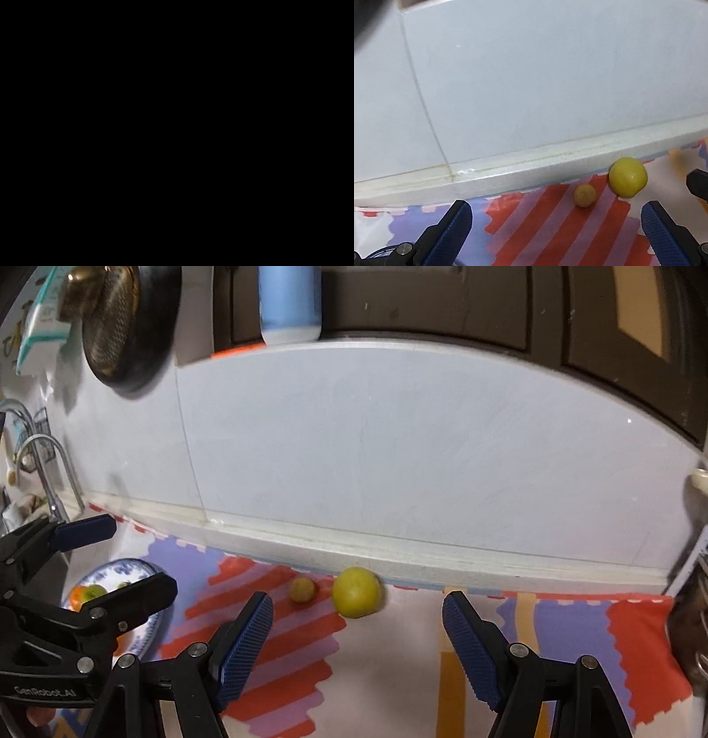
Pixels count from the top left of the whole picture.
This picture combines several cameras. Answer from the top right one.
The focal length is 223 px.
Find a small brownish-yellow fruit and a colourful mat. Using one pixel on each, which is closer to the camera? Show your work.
Small brownish-yellow fruit: at (584, 195), depth ≈ 26.0 cm
Colourful mat: at (567, 257), depth ≈ 21.5 cm
Comparison: 21.5 < 26.0
Answer: colourful mat
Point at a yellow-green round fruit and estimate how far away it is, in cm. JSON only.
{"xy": [627, 177], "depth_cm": 25.3}
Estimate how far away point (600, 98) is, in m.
0.254
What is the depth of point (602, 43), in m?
0.213
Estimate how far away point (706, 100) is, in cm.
30.2
